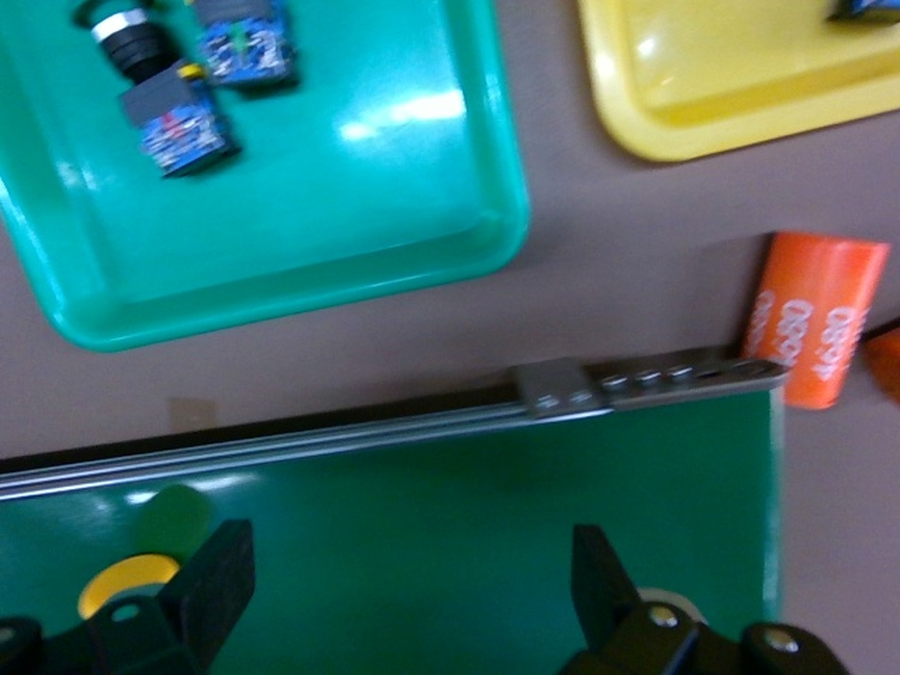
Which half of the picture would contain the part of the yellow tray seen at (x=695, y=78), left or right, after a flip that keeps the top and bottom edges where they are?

Left

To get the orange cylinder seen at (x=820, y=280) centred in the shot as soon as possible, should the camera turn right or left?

Right

